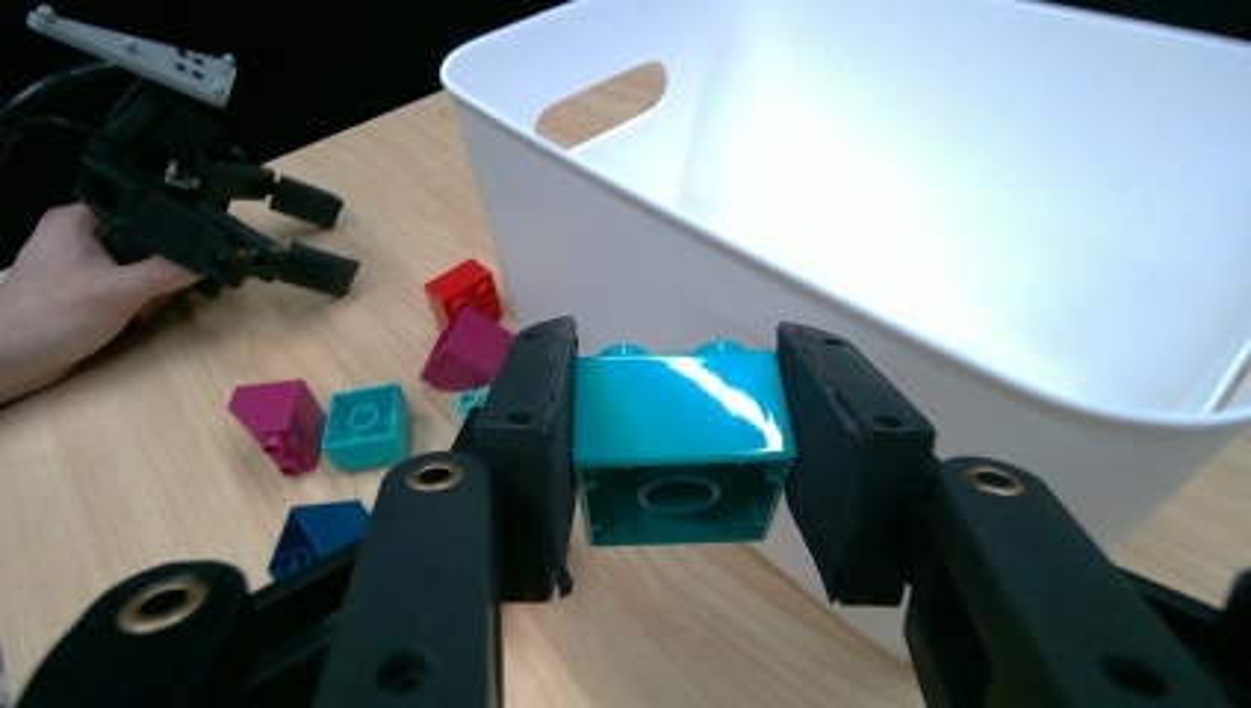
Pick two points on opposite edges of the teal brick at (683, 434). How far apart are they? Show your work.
Real span: about 3.1 cm
Endpoints: (681, 359), (687, 542)
Span in pixels = sqrt((687 - 681)^2 + (542 - 359)^2) = 183 px
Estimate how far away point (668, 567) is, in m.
0.248
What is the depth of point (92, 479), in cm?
30.1
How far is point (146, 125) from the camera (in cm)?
30.5
